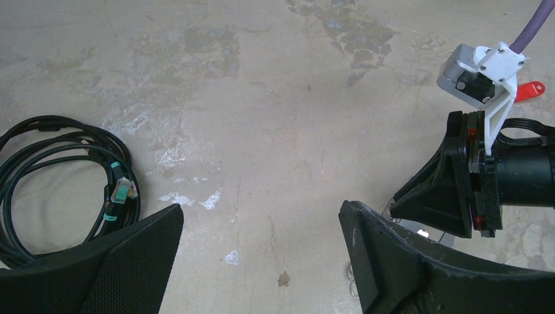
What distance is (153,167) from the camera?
1.106ft

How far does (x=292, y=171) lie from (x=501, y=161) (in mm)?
206

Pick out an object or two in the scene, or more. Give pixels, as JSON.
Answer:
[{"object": "coiled black cable", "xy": [52, 176]}]

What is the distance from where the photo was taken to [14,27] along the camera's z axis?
0.366m

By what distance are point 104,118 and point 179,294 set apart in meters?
0.231

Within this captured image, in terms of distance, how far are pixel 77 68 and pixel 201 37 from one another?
0.163 m

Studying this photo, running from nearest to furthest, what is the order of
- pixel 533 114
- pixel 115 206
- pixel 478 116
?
1. pixel 478 116
2. pixel 115 206
3. pixel 533 114

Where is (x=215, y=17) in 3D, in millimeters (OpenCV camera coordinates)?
(-93, -198, 391)

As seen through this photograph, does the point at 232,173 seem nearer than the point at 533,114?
Yes

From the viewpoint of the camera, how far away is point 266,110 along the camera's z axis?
36.4cm

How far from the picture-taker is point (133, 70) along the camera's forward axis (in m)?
0.364

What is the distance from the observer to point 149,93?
358 mm

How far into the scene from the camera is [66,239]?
311 mm

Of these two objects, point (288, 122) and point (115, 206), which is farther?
point (288, 122)

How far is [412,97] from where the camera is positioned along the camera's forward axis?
38.4cm

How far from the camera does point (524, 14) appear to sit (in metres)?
0.431

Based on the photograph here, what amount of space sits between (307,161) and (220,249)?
0.147m

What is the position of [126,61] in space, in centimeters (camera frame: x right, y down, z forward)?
(-20.4, -12.8, 36.6)
